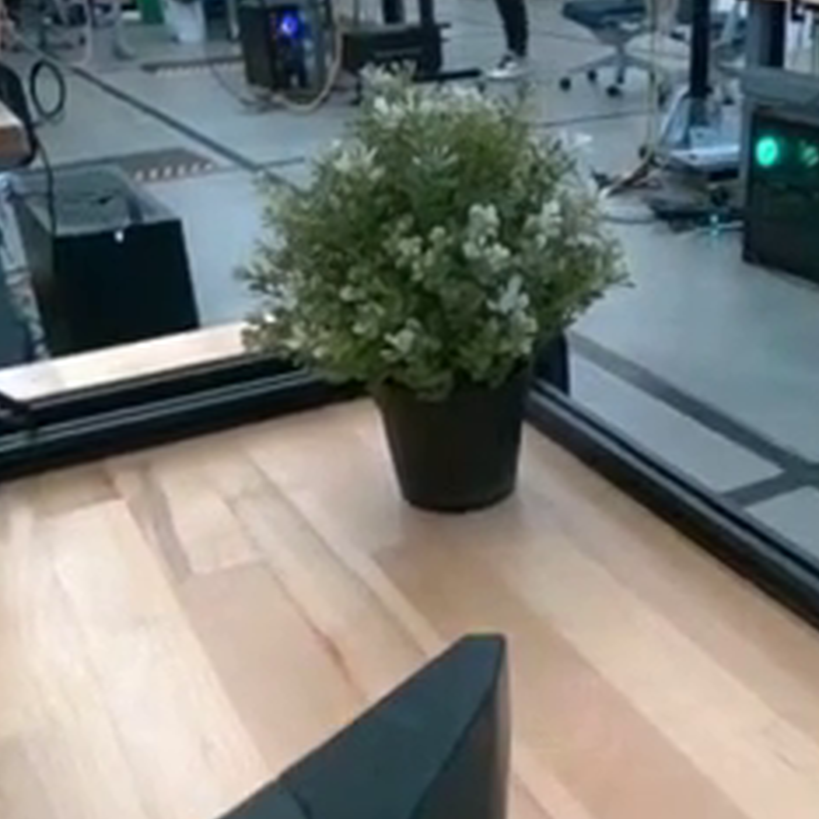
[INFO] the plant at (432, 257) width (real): 16 centimetres.
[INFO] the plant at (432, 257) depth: 52 centimetres.
